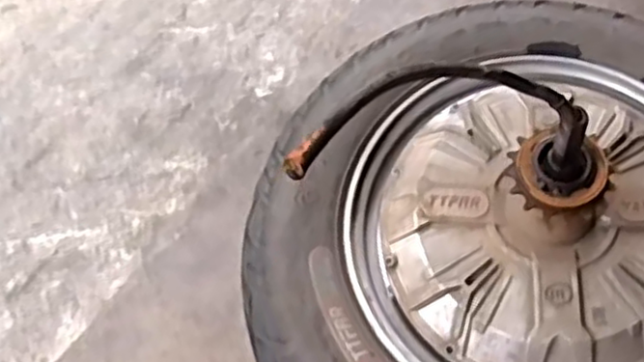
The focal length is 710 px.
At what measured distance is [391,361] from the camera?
43.0 centimetres

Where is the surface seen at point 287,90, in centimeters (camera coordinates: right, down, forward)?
(-3.5, -10.5, 84.8)

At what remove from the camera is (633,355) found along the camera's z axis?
40.7 cm

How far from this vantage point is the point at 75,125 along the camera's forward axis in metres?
0.910

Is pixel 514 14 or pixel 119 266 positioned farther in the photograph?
pixel 119 266

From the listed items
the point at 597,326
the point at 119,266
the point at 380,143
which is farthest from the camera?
the point at 119,266

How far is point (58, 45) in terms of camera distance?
39.38 inches

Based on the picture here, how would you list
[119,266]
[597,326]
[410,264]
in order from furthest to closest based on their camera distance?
[119,266]
[410,264]
[597,326]

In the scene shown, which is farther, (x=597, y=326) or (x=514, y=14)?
(x=514, y=14)

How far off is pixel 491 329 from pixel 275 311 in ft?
0.428

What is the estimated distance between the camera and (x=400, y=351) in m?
0.437

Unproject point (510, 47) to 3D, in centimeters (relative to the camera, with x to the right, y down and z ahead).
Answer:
(14.4, -10.2, 52.3)

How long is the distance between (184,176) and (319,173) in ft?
1.198

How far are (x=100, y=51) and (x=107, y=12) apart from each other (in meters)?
0.073

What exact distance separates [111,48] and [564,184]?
717 mm

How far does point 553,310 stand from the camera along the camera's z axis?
0.413 metres

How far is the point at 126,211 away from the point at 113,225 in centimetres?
1.8

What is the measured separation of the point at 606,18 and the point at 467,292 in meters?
0.257

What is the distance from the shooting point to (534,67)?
0.520m

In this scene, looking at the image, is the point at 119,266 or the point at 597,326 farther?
the point at 119,266

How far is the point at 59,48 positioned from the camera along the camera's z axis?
0.998 meters

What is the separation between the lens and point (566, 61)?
517 mm

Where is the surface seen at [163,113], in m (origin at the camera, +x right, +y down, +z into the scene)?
(-0.173, -0.080, 0.883)
